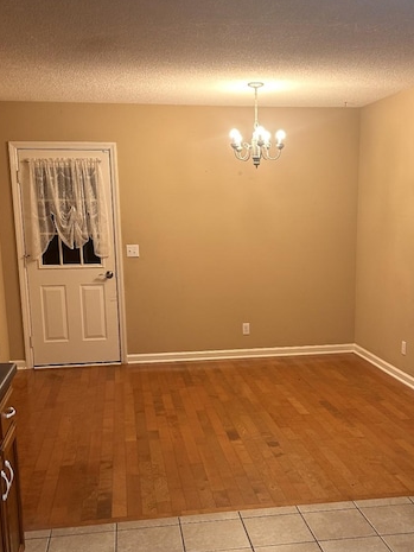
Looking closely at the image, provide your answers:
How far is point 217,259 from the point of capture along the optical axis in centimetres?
674

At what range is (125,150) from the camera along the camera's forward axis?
256 inches

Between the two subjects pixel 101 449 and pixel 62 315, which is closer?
pixel 101 449

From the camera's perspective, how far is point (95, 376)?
6.26m

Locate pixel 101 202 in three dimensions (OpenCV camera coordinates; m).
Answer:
(-0.97, -0.67, 6.52)

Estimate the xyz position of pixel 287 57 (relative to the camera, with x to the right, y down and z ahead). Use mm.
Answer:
(509, -1350, 4403)

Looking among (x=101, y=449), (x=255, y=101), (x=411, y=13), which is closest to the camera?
(x=411, y=13)

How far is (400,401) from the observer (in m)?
5.25

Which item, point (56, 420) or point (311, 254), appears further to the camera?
point (311, 254)

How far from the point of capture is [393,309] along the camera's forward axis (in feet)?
19.8

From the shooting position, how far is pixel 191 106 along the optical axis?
6.57 m

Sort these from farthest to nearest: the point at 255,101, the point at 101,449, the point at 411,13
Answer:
1. the point at 255,101
2. the point at 101,449
3. the point at 411,13

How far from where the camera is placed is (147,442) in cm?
447

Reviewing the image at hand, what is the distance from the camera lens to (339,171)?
681 cm

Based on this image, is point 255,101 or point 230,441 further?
point 255,101

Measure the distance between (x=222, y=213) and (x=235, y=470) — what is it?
128 inches

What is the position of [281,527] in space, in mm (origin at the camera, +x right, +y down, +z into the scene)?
(357, 1206, 3187)

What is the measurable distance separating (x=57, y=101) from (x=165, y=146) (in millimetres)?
1017

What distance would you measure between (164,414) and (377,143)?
125 inches

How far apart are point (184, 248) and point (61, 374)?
1650 mm

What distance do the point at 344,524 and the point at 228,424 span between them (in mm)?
1707

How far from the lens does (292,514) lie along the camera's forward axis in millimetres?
3322

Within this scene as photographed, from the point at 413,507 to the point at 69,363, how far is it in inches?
161
